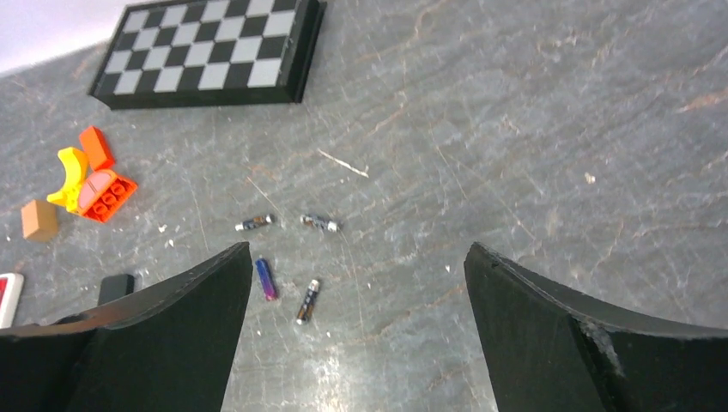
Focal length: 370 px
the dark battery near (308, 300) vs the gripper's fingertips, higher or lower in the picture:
lower
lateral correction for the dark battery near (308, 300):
left
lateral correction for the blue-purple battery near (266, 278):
left: 9.2 centimetres
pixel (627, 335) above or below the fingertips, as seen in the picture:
below
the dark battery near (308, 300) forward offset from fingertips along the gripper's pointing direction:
6.9 centimetres
